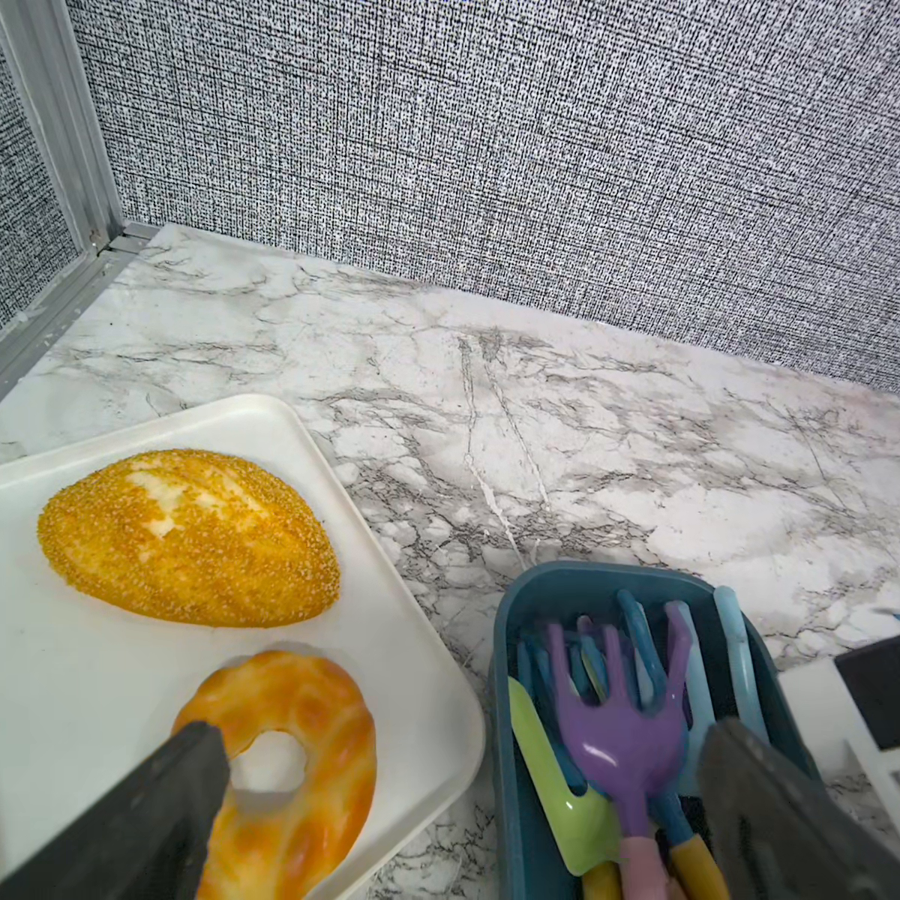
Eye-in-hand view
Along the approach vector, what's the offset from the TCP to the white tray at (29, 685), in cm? 11.9
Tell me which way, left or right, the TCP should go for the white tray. left
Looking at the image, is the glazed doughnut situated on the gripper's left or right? left
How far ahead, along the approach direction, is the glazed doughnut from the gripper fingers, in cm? 10.3
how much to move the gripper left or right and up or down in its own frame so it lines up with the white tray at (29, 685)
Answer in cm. 21.9 left; 12.6 down
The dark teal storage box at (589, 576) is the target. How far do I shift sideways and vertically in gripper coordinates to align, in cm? 8.1 right; 10.5 down
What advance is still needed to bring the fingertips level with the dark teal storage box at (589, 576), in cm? 17.5
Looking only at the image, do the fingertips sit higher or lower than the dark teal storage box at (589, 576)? lower
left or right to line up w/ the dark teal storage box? right
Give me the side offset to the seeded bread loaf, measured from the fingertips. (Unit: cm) 14.2 left
